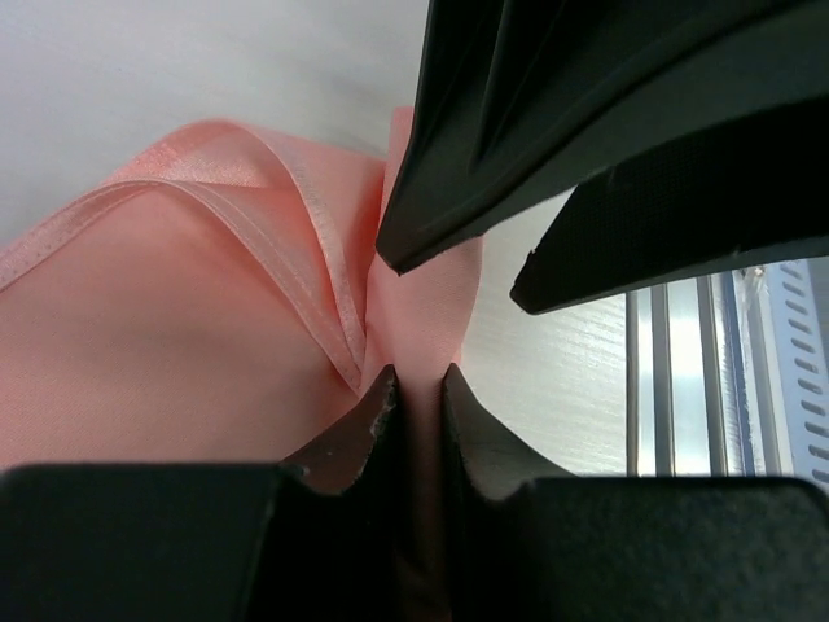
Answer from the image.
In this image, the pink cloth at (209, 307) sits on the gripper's left.
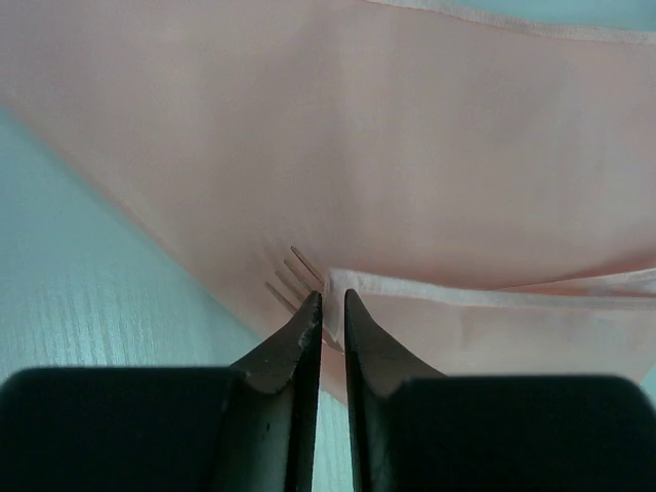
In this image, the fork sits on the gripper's left.
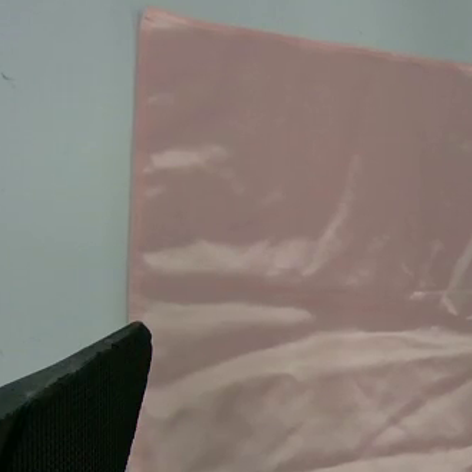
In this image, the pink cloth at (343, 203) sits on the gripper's right.
